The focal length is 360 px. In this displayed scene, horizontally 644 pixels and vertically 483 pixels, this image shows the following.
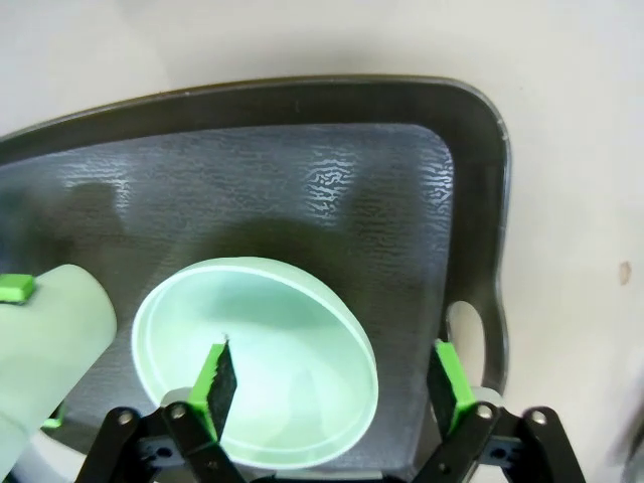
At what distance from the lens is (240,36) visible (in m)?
0.153

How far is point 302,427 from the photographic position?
177 millimetres

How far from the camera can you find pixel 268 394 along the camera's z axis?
175 mm

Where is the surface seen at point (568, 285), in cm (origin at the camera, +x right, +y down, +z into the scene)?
(13.7, 2.0, 17.3)

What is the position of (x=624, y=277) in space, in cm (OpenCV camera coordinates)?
(18.0, 1.7, 16.5)

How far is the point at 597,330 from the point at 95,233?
0.320 metres

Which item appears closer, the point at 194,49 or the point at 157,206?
the point at 194,49

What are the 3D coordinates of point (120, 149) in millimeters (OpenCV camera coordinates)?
(-113, -56, 178)

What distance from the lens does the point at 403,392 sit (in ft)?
0.674

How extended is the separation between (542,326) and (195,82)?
0.761 ft

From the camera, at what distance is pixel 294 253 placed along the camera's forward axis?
0.603 ft

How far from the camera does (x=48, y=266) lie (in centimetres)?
21.5

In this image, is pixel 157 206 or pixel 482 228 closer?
pixel 482 228

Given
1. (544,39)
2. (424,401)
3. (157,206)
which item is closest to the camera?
(544,39)

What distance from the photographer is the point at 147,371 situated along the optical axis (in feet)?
0.529

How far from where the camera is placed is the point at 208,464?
0.246 ft

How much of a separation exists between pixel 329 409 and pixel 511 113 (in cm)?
17.2

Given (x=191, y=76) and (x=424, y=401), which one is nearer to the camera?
(x=191, y=76)

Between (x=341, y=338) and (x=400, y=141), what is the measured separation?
0.097m

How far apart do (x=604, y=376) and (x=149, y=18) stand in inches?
14.20

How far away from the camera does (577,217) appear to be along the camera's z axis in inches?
6.29

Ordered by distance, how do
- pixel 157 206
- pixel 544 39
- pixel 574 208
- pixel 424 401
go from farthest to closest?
pixel 424 401
pixel 157 206
pixel 574 208
pixel 544 39

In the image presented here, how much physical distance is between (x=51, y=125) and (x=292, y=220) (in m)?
0.146
